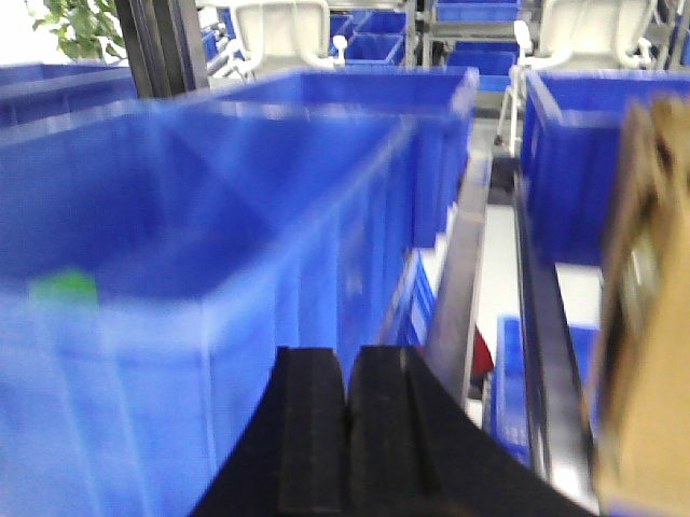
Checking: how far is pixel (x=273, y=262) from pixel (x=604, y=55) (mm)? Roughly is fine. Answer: Approximately 2044 mm.
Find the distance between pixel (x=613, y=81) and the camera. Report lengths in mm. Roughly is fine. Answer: Close to 824 mm.
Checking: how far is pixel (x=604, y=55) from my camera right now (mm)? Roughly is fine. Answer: Roughly 1898 mm from the viewpoint.
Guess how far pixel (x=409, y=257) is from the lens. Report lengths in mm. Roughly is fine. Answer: Maybe 596 mm.
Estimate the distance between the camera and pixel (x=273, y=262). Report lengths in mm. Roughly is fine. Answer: About 213 mm.
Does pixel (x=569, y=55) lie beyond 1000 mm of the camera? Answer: yes
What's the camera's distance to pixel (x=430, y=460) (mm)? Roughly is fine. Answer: The depth is 79 mm.
